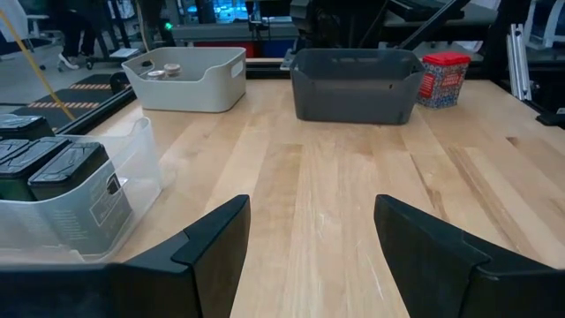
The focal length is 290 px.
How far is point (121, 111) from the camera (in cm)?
52.5
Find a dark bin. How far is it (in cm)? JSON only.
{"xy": [348, 75], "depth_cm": 53.3}
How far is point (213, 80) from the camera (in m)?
0.459
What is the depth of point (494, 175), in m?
0.326
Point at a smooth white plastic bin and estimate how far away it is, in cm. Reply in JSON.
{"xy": [207, 89], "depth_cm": 46.3}
